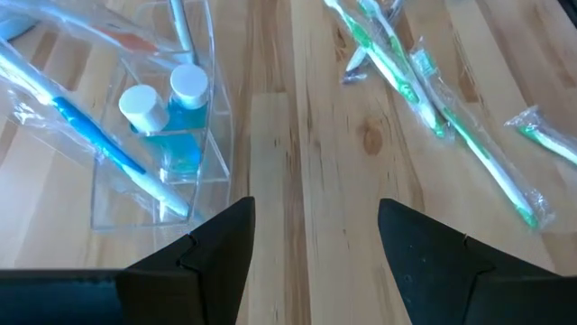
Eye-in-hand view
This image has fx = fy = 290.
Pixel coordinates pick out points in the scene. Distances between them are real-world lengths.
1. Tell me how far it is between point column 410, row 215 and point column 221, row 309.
approx 6.1 cm
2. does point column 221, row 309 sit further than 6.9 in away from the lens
No.
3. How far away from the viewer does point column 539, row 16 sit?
Around 33.5 cm.
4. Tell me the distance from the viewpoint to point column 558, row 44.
31.4 cm, roughly.
